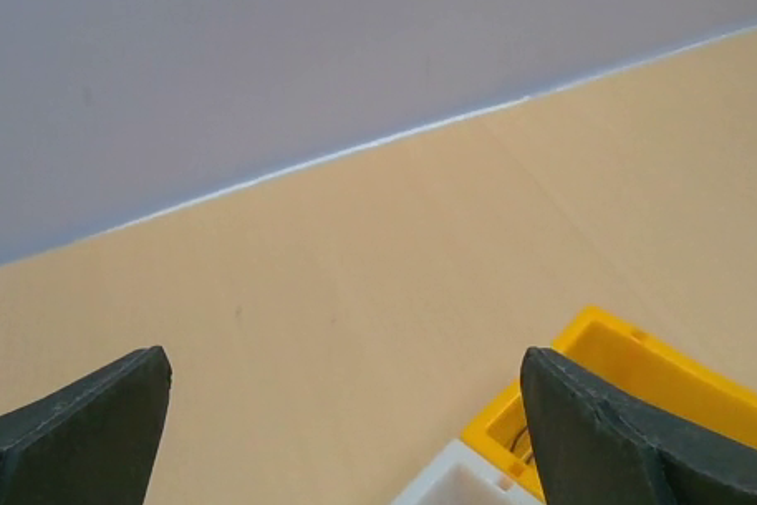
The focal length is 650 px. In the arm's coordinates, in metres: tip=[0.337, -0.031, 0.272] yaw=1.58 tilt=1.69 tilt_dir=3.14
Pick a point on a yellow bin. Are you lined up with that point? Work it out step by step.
Yellow bin: pixel (638, 363)
Where the gripper would land, going straight down: below the image
Gap right in the image ≈ 0.130 m
Gap up in the image ≈ 0.136 m
Image right, in the arm's axes = (cos(yaw), sin(yaw)) = (cos(1.58), sin(1.58)) = (-0.009, 1.000)
Image up, in the arm's axes = (-sin(yaw), cos(yaw)) = (-1.000, -0.009)
Move = gap right × image right + gap up × image up = 0.130 × (-0.009, 1.000) + 0.136 × (-1.000, -0.009) = (-0.137, 0.129) m
Goal = tip + move = (0.337, -0.031) + (-0.137, 0.129) = (0.200, 0.098) m
Length of the move = √((-0.137)² + 0.129²) = 0.188 m
Lined up (within 0.02 m)? 0.188 ≥ 0.02, so no
